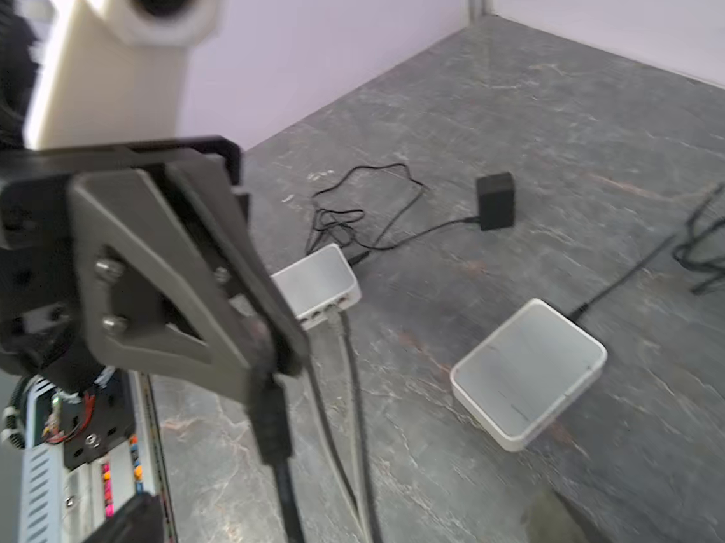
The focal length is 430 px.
the switch at (316, 288) ↔ the surface at (709, 329) distance: 0.33 m
true distance the surface at (32, 144) to the surface at (324, 23): 0.66 m
camera depth of the surface at (32, 144): 0.14 m
